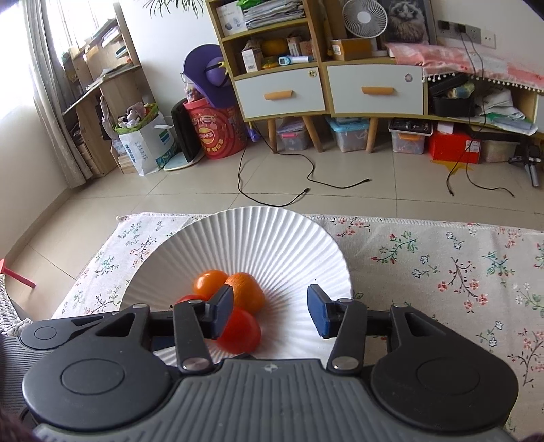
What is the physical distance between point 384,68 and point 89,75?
2259 millimetres

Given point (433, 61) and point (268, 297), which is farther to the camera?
point (433, 61)

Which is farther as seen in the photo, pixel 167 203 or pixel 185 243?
pixel 167 203

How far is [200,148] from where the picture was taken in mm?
1317

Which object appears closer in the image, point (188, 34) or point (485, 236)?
point (485, 236)

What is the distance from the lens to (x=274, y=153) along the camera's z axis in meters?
1.140

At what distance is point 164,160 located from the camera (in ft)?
4.633

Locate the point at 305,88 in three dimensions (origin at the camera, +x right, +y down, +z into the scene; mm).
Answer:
(133, -535, 842)

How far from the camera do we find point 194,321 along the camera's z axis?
83mm

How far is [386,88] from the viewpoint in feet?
2.382

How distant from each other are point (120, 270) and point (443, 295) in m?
0.384

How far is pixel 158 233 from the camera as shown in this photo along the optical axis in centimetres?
34.5

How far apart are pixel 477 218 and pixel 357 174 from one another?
0.469 meters

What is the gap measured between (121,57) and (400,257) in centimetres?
196.6

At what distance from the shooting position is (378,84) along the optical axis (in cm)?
73.0

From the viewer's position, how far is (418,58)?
602 mm

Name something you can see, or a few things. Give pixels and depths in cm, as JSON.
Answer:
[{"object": "floral-print tablecloth", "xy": [442, 272], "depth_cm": 19.2}]

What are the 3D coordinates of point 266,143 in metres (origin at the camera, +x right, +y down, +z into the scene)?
(-0.019, -0.446, 1.240)
